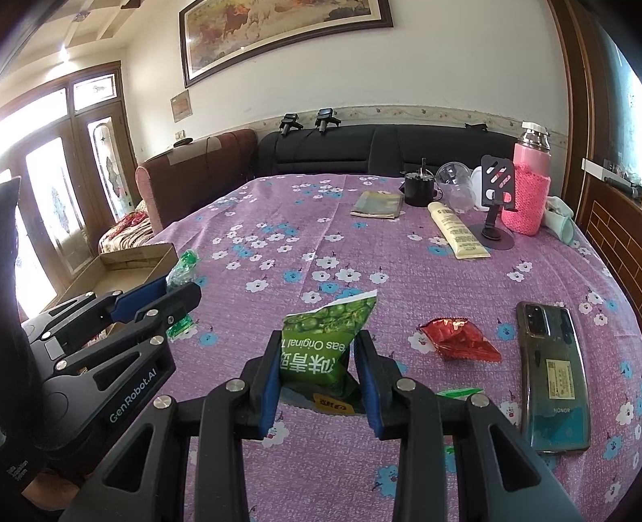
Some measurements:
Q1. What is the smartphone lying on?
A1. The smartphone is lying on the flowered tablecloth.

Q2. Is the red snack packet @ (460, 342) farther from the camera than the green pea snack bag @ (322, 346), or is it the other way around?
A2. red snack packet

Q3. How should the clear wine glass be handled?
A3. Grip it gently and keep it steady, since it could break easily.

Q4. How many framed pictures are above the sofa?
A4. There is one large framed picture above the sofa.

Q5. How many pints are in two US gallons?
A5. 16 pints

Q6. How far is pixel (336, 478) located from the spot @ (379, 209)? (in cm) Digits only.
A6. 39.5

